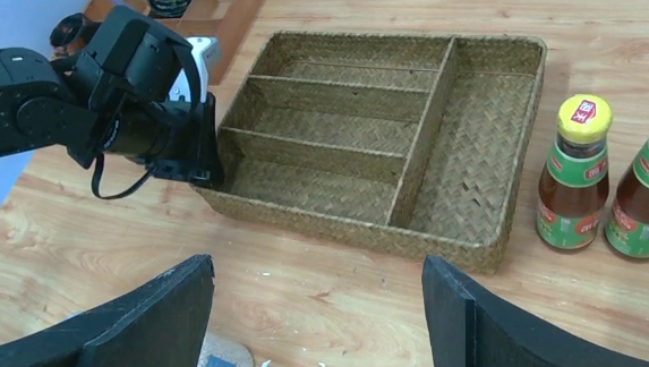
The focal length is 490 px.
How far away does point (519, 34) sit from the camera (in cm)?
60.2

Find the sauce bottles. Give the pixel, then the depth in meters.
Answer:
(573,176), 0.348 meters

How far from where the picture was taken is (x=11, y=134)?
14.53 inches

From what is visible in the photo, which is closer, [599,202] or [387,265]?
[599,202]

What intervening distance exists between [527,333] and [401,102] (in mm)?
493

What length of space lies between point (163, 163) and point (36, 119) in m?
0.15

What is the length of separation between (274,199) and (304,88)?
0.461 feet

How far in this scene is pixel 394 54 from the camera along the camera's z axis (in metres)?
0.61

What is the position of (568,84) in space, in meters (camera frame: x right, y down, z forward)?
(0.274, -0.111, 0.543)

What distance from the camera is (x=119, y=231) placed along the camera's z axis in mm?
671

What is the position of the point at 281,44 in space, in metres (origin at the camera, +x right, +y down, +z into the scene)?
(-0.057, -0.187, 0.667)

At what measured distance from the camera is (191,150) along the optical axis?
52.1 centimetres

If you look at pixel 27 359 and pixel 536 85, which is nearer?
pixel 27 359

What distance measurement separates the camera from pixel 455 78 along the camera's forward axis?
586 millimetres

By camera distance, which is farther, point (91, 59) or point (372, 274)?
point (372, 274)

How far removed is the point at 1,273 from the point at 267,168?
438 mm

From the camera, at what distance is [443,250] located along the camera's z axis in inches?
17.78

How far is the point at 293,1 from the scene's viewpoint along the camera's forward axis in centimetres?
78.7
